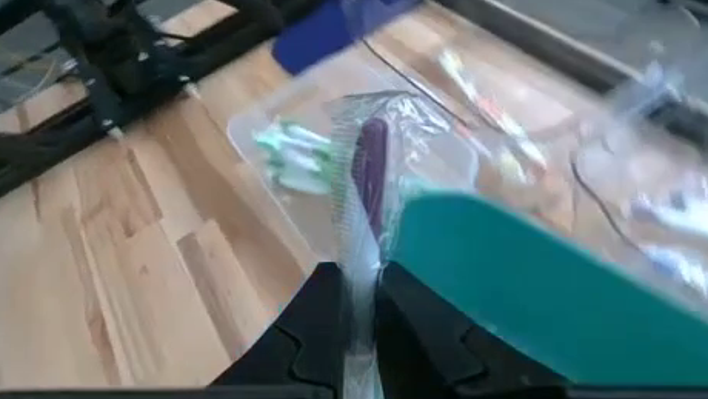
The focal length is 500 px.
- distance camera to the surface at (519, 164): 0.44 metres
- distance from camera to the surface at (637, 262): 0.36 metres
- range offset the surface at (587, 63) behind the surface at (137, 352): 0.08 metres
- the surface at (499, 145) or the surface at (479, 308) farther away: the surface at (499, 145)
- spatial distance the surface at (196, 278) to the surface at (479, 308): 0.24 metres
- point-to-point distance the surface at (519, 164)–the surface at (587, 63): 0.13 metres
